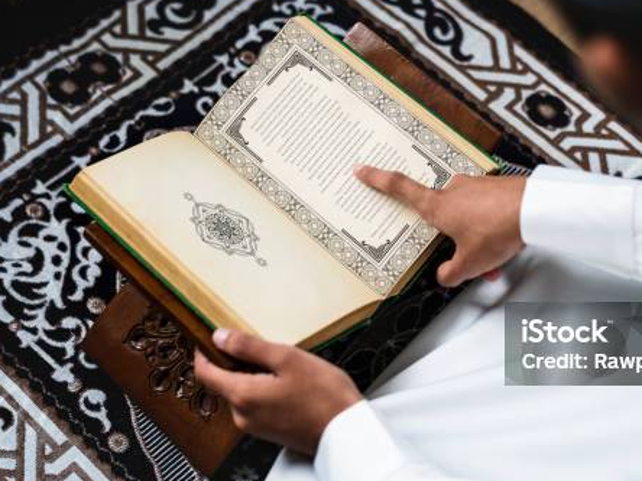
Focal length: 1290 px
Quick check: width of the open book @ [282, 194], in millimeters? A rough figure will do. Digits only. 300
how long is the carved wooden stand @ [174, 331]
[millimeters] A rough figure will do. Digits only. 417
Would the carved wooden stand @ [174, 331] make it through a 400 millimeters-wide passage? Yes.
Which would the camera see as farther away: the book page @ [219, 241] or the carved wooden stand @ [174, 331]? carved wooden stand
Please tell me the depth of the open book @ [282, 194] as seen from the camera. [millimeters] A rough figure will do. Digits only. 1094
